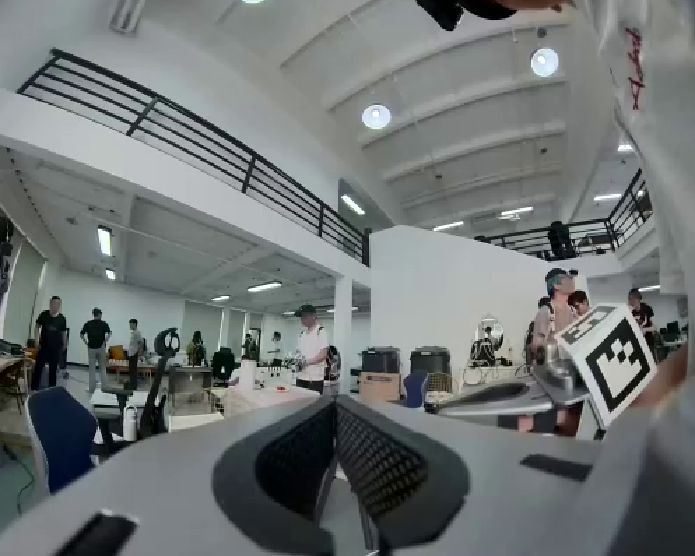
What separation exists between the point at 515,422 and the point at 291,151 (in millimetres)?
4281

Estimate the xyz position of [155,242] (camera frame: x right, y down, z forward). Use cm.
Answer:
(-323.6, -67.0, 280.2)

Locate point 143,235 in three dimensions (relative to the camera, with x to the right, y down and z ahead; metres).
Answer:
(-3.255, -0.755, 2.537)

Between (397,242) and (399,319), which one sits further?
(397,242)

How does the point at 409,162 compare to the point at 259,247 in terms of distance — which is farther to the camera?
the point at 409,162

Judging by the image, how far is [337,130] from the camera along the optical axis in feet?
15.28

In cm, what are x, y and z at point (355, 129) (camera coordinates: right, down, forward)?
(25.4, -385.8, 490.8)

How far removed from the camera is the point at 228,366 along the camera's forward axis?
4.58m

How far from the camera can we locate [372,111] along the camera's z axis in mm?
3368

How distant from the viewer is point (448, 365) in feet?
9.16

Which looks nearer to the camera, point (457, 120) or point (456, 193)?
point (457, 120)

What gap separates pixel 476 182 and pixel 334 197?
492.8cm

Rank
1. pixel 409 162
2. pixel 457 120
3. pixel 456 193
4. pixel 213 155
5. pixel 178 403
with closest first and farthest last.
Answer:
pixel 213 155 → pixel 178 403 → pixel 457 120 → pixel 409 162 → pixel 456 193

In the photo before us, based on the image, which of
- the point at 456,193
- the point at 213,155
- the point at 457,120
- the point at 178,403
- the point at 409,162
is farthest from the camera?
the point at 456,193

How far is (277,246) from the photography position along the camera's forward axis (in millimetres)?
2719

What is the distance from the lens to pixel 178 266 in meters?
3.79

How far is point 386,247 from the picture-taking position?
463.3 cm

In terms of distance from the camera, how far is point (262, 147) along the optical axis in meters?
2.94

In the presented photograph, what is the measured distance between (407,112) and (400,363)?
18.406 ft

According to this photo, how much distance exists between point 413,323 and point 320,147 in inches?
157.51

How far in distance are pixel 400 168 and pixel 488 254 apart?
3.96 meters

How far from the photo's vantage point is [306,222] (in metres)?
3.52

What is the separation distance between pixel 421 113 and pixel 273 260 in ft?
15.75
